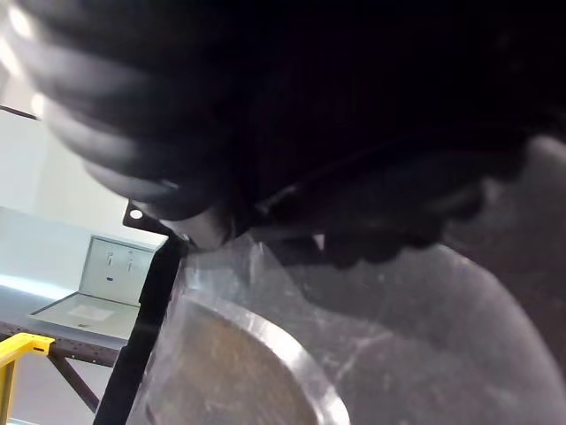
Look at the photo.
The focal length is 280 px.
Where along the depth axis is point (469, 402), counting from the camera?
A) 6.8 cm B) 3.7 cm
A
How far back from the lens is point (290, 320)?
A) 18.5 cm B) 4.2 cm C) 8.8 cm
C
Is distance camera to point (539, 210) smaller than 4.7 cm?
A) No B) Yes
A
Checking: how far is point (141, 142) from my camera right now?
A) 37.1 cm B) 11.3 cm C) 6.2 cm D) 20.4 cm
C
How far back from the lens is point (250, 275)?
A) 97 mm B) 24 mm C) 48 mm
A
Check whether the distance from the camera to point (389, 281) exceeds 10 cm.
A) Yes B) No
B
